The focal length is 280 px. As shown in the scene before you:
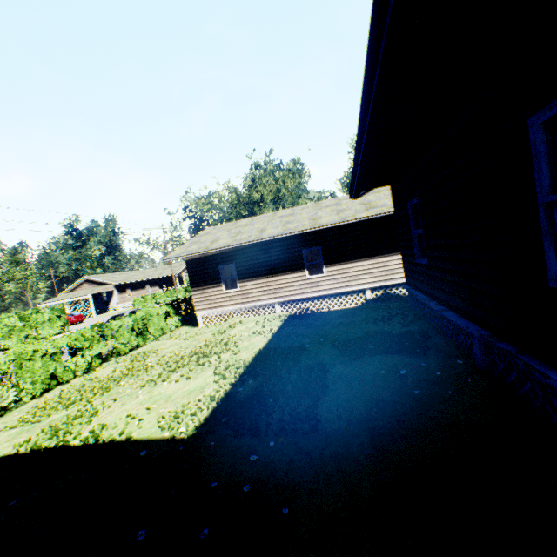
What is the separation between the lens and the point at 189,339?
13.8 metres

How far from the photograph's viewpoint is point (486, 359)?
4.59 meters

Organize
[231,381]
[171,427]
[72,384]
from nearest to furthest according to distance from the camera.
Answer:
[171,427] → [231,381] → [72,384]

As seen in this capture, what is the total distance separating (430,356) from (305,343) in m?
3.25

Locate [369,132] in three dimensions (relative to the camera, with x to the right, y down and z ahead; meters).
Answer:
(1.39, -2.23, 4.26)

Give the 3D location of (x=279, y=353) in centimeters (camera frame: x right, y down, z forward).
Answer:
(3, 198, 733)

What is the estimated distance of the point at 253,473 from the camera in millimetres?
3305

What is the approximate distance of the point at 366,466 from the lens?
10.1 feet

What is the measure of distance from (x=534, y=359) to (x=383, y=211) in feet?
35.4

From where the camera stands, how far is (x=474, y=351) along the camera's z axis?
4758mm

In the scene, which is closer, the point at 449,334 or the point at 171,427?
the point at 171,427

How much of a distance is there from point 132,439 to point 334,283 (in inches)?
471

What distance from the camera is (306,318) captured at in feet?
35.4

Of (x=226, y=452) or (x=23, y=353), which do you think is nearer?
(x=226, y=452)

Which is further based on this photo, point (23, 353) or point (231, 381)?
point (23, 353)

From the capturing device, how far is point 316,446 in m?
3.55

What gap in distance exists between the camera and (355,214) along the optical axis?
13805mm

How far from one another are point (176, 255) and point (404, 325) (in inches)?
495

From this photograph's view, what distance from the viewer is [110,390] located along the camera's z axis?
327 inches

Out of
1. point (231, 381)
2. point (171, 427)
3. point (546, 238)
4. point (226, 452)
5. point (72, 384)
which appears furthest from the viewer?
point (72, 384)

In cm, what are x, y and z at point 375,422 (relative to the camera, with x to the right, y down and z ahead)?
(133, 197, 380)

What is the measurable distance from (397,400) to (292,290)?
1140 cm

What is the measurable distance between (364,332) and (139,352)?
1139 centimetres
